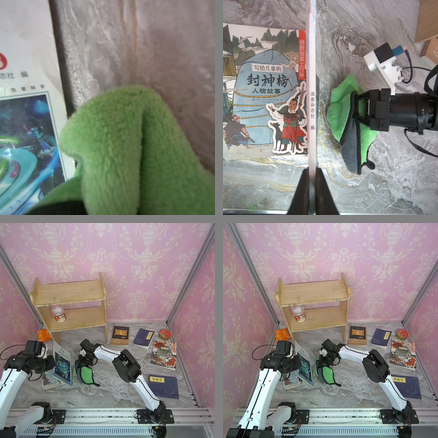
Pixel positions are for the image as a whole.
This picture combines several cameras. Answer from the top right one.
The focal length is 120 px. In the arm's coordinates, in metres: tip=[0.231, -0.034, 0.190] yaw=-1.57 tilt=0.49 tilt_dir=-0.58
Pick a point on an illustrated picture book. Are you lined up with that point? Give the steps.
Illustrated picture book: at (260, 89)
Going straight down, the gripper lands at: (289, 124)
Offset right in the image ≈ -0.057 m
Offset up in the image ≈ 0.072 m
Image right, in the arm's axes = (cos(yaw), sin(yaw)) = (cos(-1.57), sin(-1.57)) = (0.001, -1.000)
Image up, in the arm's axes = (-sin(yaw), cos(yaw)) = (1.000, 0.001)
Move = offset right × image right + offset up × image up = -0.057 × (0.001, -1.000) + 0.072 × (1.000, 0.001) = (0.072, 0.057) m
Target = tip + move = (0.231, -0.034) + (0.072, 0.057) = (0.303, 0.023) m
Distance to move = √(0.072² + 0.057²) = 0.092 m
Lined up (within 0.02 m)? 0.092 ≥ 0.02, so no
